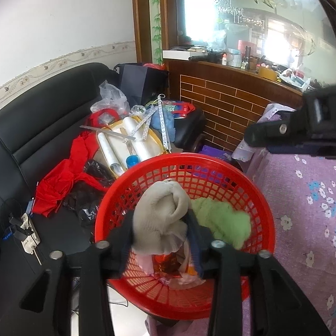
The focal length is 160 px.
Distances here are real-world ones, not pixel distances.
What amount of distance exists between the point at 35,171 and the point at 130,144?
1.724ft

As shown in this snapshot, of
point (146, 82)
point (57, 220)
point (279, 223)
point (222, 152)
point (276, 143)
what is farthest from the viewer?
point (222, 152)

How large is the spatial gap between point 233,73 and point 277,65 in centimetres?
30.1

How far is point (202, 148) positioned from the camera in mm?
1067

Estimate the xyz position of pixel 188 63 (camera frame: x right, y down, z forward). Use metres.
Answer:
(0.134, -0.654, 0.833)

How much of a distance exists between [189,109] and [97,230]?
2.770 ft

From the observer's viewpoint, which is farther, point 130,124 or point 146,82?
point 146,82

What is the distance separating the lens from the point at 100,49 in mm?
910

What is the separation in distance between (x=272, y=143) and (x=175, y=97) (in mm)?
1105

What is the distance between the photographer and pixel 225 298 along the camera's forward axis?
0.042 m

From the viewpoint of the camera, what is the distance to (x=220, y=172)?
21.9 cm

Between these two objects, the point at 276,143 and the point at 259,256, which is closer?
the point at 259,256

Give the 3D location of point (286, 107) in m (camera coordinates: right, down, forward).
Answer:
(0.438, -0.225, 0.429)

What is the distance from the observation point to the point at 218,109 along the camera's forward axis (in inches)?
35.77

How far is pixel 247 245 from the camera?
0.173 meters

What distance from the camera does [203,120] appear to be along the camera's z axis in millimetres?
968

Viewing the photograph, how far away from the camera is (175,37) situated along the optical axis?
84.2 cm
